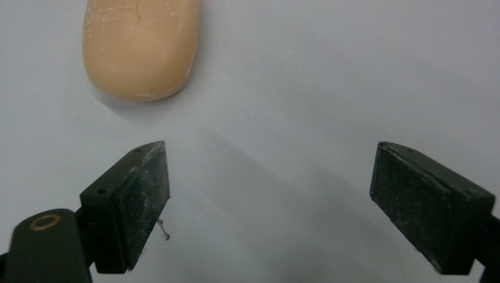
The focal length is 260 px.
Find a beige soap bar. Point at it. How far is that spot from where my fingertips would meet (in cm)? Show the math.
Where the fingertips would meet: at (269, 156), depth ≈ 11.2 cm
Beige soap bar: at (139, 32), depth ≈ 11.9 cm
Forward = object depth - fingertip depth = 11.9 - 11.2 = 0.7 cm
Right of the fingertips ≈ -6.0 cm
Down from the fingertips ≈ -5.7 cm
Straight-line distance = √(forward² + right² + down²) = √(0.7² + (-6.0)² + (-5.7)²) = 8.3 cm
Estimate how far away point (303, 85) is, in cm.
13.7
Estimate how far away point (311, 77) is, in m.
0.138
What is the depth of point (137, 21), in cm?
12.0
